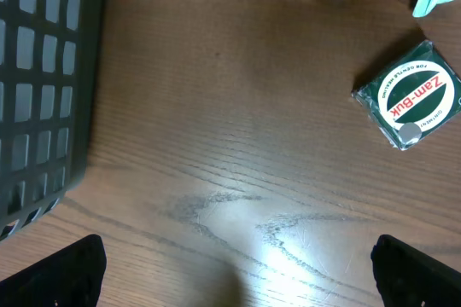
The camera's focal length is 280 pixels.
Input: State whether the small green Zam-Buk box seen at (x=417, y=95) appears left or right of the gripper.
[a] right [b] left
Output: [a] right
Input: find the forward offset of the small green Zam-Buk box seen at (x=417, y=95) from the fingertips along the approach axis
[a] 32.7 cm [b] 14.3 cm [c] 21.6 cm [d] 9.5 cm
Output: [b] 14.3 cm
